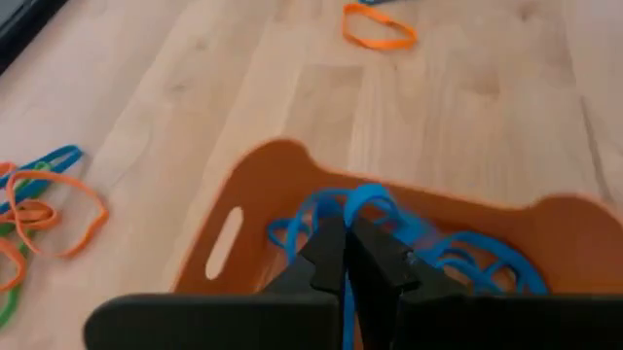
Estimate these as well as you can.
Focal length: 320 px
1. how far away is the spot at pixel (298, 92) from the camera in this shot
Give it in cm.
It's roughly 23.6 centimetres from the lens.
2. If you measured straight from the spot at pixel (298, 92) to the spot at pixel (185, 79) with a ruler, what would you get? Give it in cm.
About 10.1 centimetres.
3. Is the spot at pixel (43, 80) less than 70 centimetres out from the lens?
Yes
